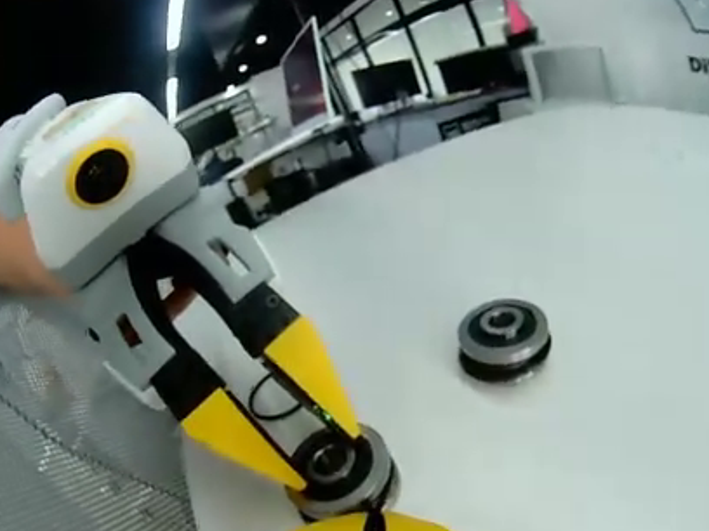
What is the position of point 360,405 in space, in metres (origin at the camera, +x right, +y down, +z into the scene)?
(0.003, 0.066, 0.166)

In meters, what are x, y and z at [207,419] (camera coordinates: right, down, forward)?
(-0.052, 0.051, 0.112)

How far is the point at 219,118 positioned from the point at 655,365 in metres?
3.67

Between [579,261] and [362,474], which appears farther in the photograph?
[579,261]

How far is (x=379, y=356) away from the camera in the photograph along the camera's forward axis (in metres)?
0.19

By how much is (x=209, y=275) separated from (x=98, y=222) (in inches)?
1.91

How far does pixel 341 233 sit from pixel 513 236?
0.634 ft

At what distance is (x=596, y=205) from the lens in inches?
10.59

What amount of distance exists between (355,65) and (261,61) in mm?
1178

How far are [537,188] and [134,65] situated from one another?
4.04m

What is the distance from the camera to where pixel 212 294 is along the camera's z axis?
14.0 cm

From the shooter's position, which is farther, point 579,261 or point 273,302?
point 579,261

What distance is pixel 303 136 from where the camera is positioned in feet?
2.27

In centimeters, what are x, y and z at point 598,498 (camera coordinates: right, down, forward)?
(8.2, 7.3, 8.3)

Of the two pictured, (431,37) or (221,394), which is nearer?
(221,394)

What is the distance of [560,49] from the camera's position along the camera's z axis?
128.8 cm

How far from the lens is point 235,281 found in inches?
5.29

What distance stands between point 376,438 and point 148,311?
0.327 feet

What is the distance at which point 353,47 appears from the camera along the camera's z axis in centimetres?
396.9

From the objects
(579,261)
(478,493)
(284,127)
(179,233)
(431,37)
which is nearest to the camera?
(478,493)

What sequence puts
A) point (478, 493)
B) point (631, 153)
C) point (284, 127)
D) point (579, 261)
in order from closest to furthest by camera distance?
1. point (478, 493)
2. point (579, 261)
3. point (631, 153)
4. point (284, 127)

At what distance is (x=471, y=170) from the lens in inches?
18.32

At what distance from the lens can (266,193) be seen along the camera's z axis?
9.976 ft
